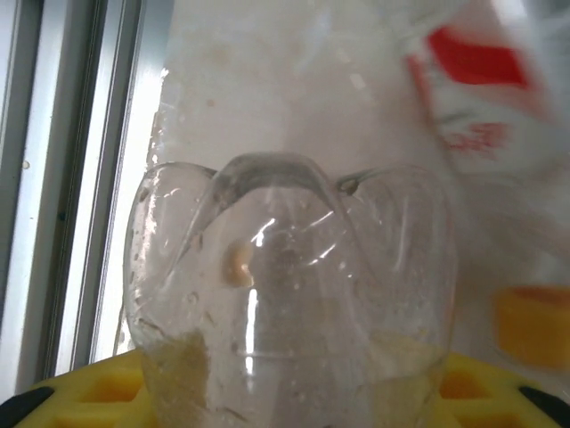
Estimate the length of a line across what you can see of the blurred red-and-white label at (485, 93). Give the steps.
Physical size ~ 4.6 cm
Edge pixels: (449, 21), (522, 168)
Apparent size = sqrt((522 - 449)**2 + (168 - 21)**2) = 164 px
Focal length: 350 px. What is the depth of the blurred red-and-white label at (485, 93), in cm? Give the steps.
Depth = focal length * physical size / apparent size = 350 * 4.6 / 164 = 9.8 cm
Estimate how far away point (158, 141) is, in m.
0.136
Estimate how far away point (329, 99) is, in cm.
13.8
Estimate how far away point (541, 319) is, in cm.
10.5
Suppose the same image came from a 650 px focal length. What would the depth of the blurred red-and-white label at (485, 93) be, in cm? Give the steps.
Depth = focal length * physical size / apparent size = 650 * 4.6 / 164 = 18.2 cm
